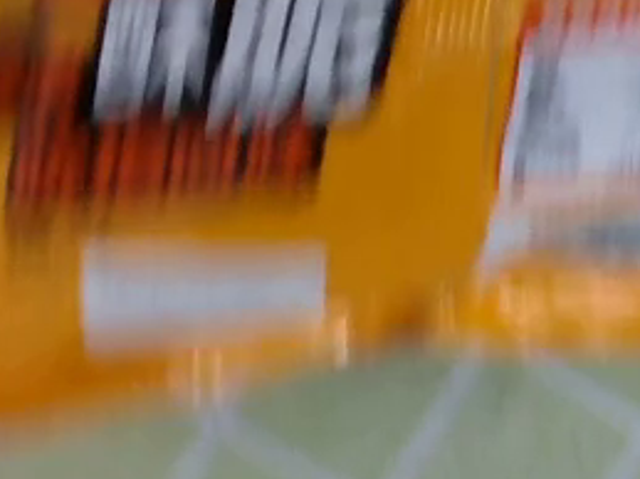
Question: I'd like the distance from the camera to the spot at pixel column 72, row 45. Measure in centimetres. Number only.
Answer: 24.4

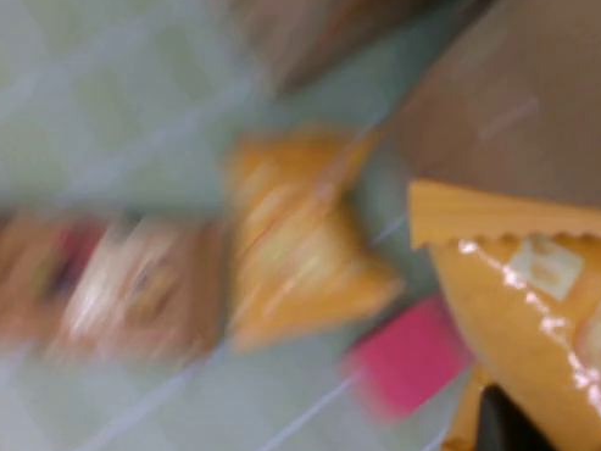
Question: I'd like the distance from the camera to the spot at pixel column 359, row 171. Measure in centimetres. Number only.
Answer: 38.1

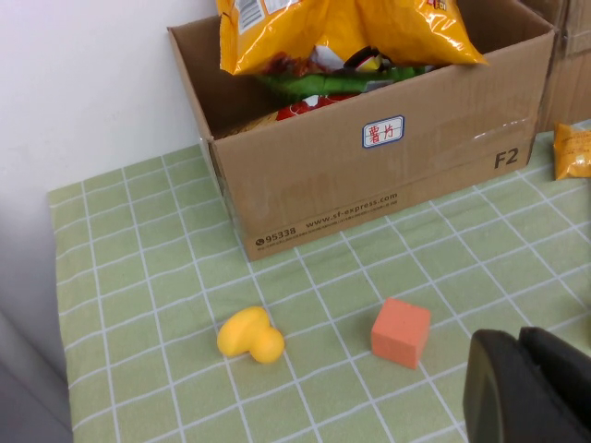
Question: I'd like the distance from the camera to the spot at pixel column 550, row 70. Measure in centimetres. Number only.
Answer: 56.0

